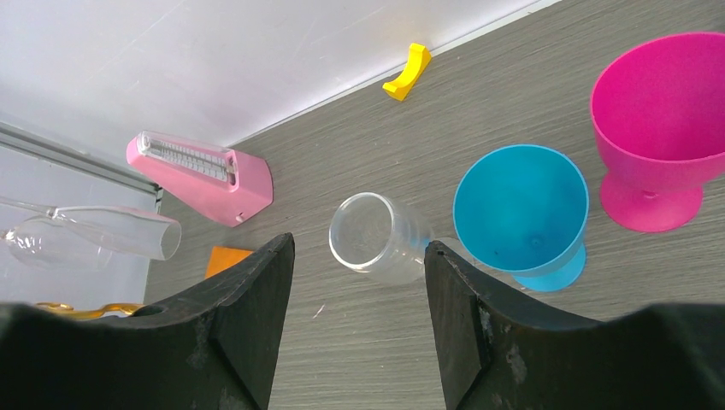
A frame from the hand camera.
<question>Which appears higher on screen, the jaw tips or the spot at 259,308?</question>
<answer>the jaw tips</answer>
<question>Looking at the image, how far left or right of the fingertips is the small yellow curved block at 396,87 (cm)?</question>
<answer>right by 4.5</answer>
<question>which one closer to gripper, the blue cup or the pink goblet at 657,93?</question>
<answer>blue cup</answer>
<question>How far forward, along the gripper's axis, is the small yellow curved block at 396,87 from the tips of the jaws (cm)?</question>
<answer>36.7</answer>
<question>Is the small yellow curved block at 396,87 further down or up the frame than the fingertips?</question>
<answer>up</answer>
